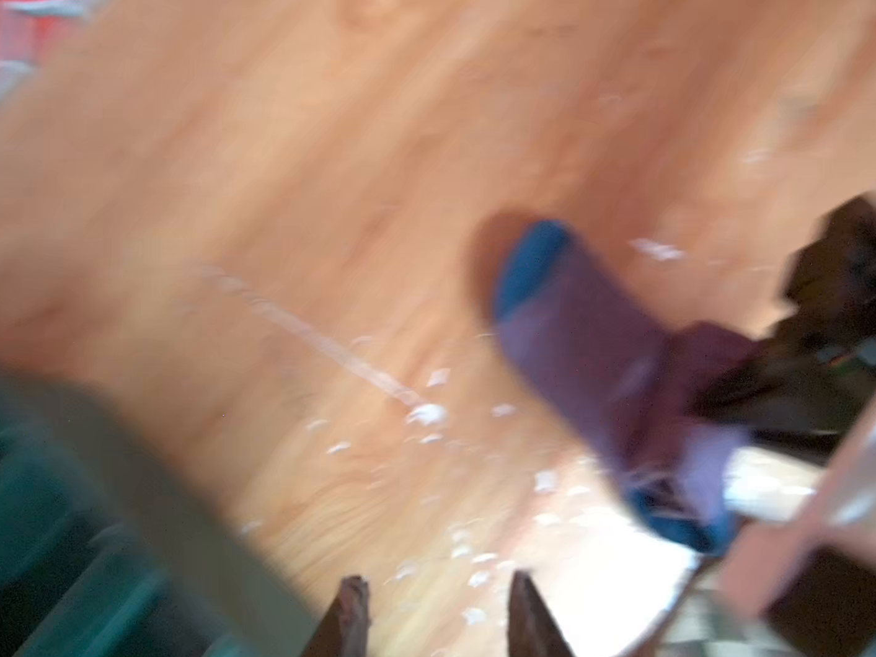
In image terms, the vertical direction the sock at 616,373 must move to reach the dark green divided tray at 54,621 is down.
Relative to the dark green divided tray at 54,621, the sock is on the right in the image.
